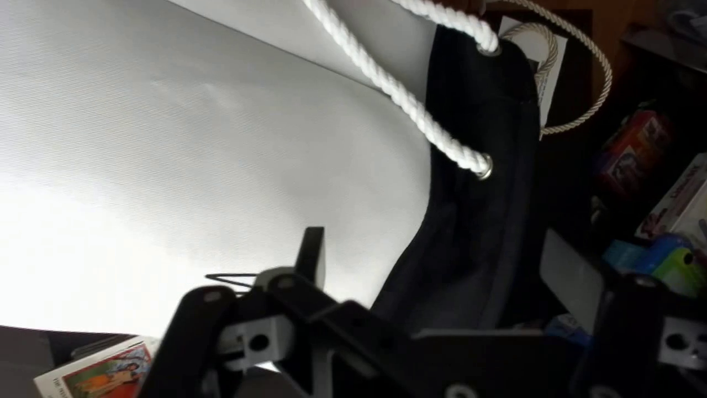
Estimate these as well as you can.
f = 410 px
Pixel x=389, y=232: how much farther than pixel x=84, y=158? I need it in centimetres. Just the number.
9.0

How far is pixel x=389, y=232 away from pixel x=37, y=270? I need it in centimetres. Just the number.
24.1

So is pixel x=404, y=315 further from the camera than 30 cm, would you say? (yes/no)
yes

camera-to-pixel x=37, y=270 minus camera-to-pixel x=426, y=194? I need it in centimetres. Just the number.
-9.6

